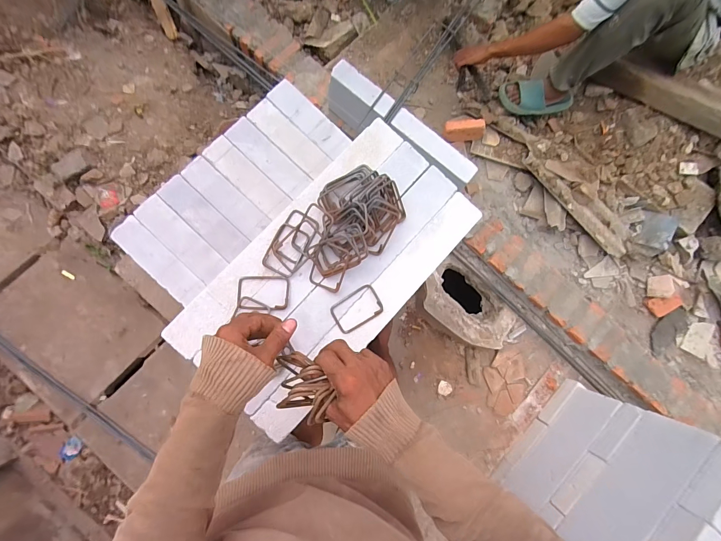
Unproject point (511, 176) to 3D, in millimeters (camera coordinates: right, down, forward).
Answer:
(613, -380, 1391)

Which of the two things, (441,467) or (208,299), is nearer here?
(441,467)

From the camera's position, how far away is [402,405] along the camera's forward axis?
1.357 feet

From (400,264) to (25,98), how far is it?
5.090 ft

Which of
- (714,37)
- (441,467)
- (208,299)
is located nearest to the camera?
(441,467)

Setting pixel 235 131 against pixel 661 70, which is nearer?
pixel 235 131

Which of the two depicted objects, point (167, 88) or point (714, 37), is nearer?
point (714, 37)

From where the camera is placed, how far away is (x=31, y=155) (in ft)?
4.19

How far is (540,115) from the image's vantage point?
134.7 centimetres

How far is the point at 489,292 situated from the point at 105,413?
157.2 cm

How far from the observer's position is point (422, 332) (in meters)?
1.33

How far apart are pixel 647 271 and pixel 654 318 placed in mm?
197

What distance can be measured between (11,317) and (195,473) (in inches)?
60.73

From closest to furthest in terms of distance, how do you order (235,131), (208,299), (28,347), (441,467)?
1. (441,467)
2. (208,299)
3. (235,131)
4. (28,347)

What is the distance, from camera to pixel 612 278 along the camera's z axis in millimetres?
1388

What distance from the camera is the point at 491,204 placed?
4.545 feet

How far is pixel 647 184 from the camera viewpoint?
4.306ft

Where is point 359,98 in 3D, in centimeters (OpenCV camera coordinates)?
(-0.3, -56.1, 111.9)

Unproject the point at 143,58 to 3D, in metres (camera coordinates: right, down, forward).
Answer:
(-0.845, -0.825, 1.339)

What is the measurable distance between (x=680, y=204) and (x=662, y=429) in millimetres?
891

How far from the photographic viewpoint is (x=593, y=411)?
114.4cm

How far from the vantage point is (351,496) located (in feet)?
1.48

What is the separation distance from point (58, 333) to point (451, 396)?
1.55m
